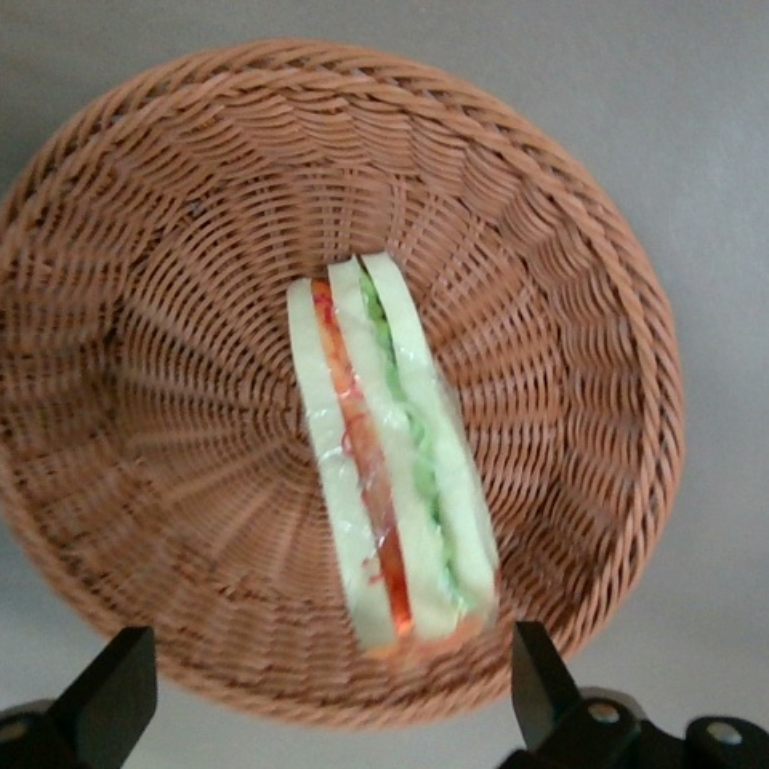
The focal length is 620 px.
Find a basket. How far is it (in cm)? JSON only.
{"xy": [148, 354], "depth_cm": 28.8}
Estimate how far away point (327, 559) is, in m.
0.312
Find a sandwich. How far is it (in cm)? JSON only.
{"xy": [388, 483], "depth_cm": 20.1}
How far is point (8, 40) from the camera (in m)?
0.263
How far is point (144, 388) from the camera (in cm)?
29.3
